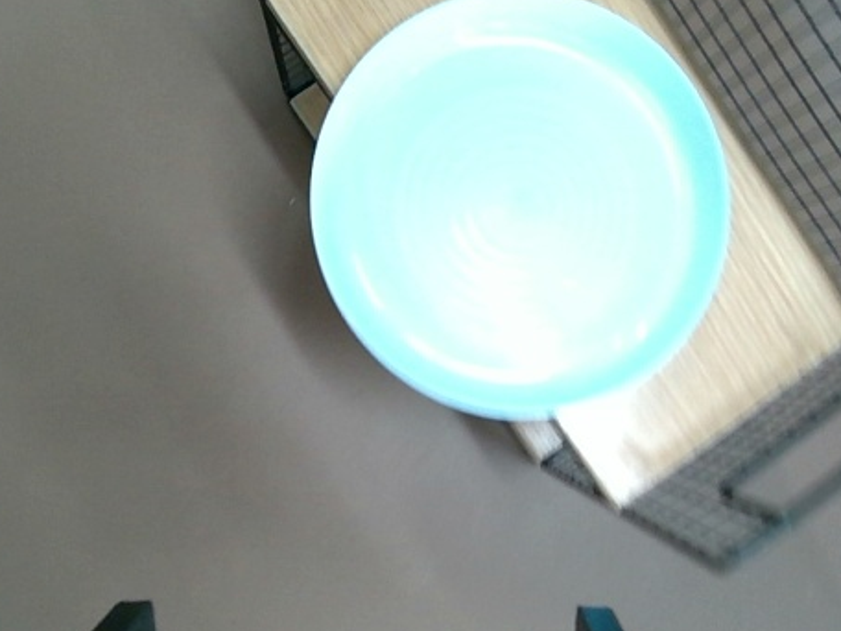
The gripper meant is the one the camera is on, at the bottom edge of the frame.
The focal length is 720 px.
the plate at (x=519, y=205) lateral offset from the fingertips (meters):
0.055 to the right
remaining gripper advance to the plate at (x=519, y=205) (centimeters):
15.4
